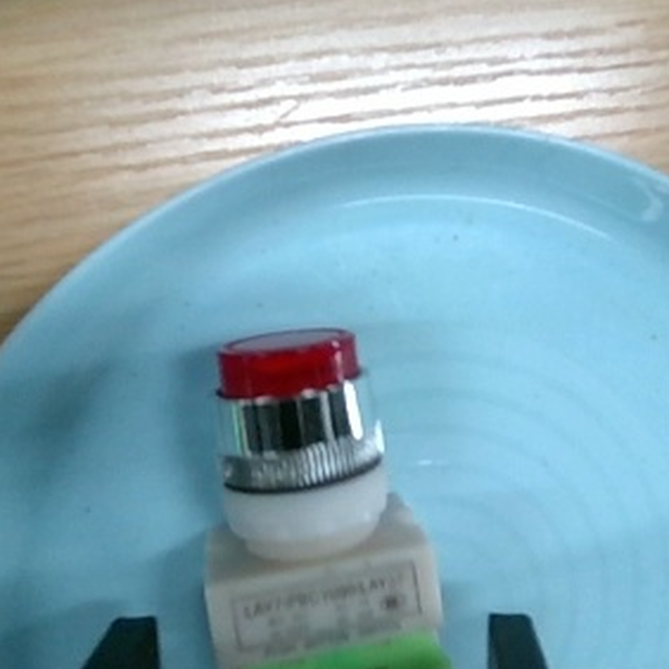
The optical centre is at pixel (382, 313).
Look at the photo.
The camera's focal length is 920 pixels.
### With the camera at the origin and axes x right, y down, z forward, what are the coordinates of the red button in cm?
(-1.8, 0.8, 15.6)

